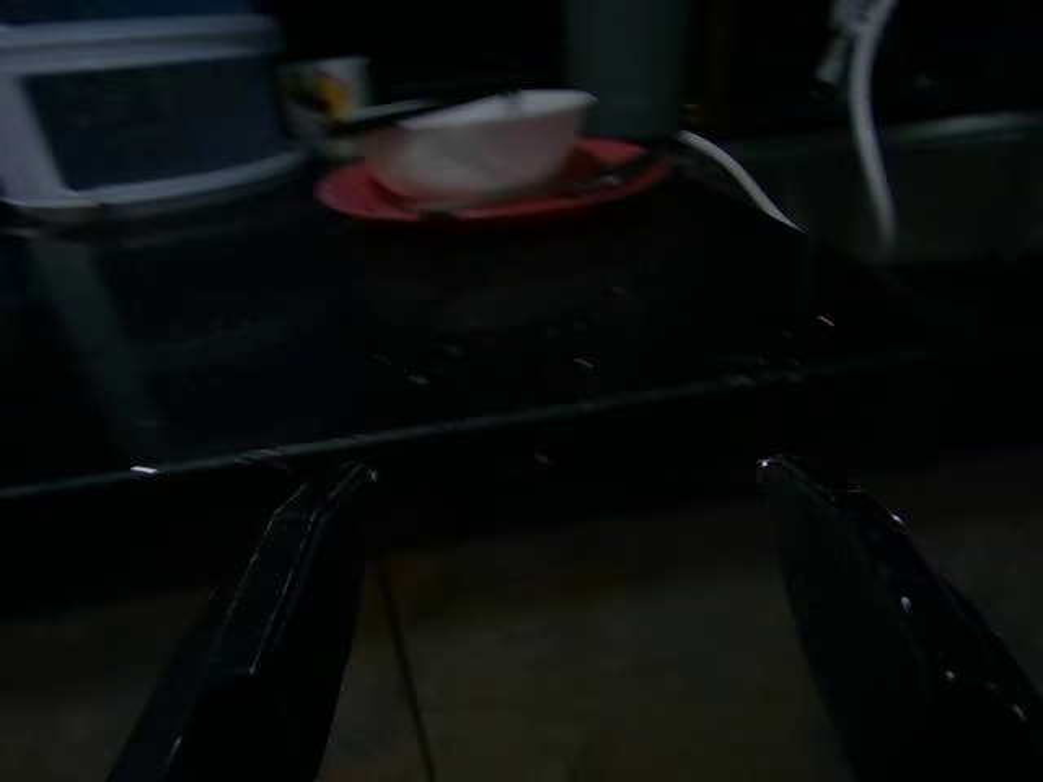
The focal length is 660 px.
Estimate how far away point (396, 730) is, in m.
0.276
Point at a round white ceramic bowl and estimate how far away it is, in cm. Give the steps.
Position in the image: (506, 142)
Edge pixels: (372, 169), (577, 128)
Span in pixels = √((577 - 372)² + (169 - 128)²) = 209 px
Real span ≈ 12.1 cm
Distance = focal length × real span / span in pixels = 660 × 12.1 / 209 = 38.2 cm
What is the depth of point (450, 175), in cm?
36.6
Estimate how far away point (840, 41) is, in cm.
63.1
